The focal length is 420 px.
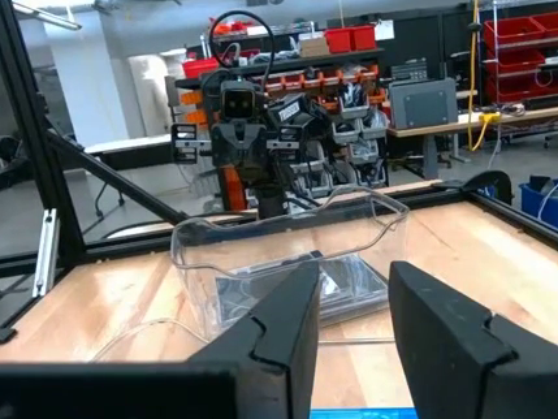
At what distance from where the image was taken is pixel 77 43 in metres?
4.054

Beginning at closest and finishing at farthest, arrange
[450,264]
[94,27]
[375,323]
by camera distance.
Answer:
1. [375,323]
2. [450,264]
3. [94,27]

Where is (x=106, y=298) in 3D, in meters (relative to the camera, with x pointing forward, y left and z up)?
(0.624, 0.245, -0.127)

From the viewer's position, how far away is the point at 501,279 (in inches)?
18.93

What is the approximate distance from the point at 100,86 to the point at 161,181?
132.0 cm

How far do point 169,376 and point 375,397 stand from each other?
1.157 feet

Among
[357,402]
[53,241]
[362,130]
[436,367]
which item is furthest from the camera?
[362,130]

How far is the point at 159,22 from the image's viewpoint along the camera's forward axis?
408.6 centimetres

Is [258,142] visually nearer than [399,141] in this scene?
Yes

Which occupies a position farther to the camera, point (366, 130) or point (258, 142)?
point (366, 130)

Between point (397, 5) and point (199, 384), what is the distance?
439.3 cm

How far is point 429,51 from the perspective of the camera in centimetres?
346.5

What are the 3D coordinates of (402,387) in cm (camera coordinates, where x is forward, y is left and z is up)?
(35.1, -10.5, -15.1)

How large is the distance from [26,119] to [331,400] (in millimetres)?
636

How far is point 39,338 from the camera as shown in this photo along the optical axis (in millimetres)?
545

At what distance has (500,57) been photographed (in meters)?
3.350

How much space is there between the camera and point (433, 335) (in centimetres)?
7.4

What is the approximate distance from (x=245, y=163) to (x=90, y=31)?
13.668 feet

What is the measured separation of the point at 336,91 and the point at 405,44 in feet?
5.658

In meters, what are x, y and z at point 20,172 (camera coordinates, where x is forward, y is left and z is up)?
(0.834, 0.487, 0.071)

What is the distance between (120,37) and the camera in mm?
4100

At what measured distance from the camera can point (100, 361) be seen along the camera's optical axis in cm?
47.3
